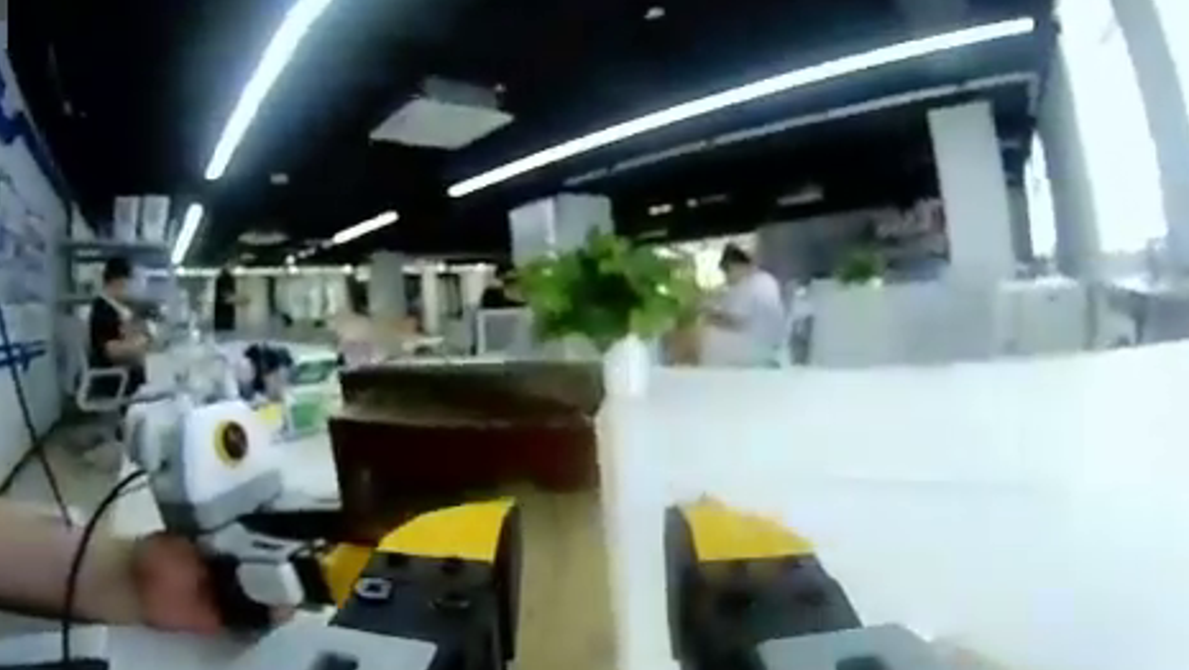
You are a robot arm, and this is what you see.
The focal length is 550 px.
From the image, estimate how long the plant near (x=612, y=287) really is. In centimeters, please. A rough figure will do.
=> 30 centimeters
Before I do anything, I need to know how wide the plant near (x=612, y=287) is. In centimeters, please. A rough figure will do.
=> 20 centimeters
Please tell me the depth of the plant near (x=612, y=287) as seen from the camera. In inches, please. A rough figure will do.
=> 38 inches
